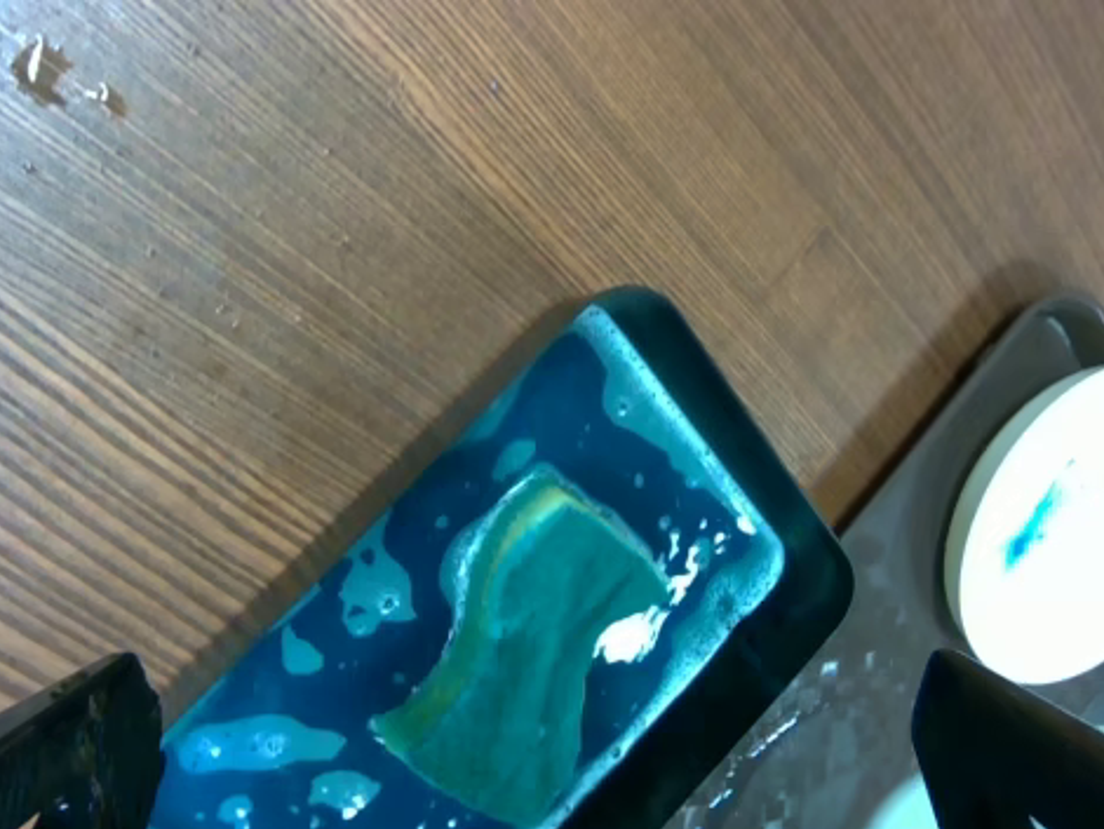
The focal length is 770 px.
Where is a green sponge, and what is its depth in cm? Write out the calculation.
Pixel: (536, 623)
Opposite edges: (448, 794), (599, 505)
Span in pixels = √((599 - 448)² + (794 - 505)²) = 326 px
True span ≈ 11.6 cm
Depth = focal length · true span / span in pixels = 770 · 11.6 / 326 = 27.4 cm
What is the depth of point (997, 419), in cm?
38.9
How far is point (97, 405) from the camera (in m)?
0.229
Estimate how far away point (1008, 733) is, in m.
0.076
